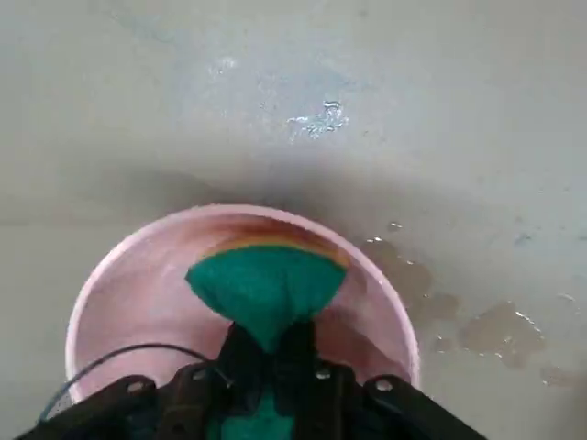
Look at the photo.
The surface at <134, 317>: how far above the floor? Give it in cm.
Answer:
It's 2.1 cm up.
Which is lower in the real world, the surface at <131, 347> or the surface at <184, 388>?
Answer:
The surface at <131, 347> is lower.
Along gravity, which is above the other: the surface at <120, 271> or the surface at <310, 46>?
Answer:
The surface at <120, 271> is higher.
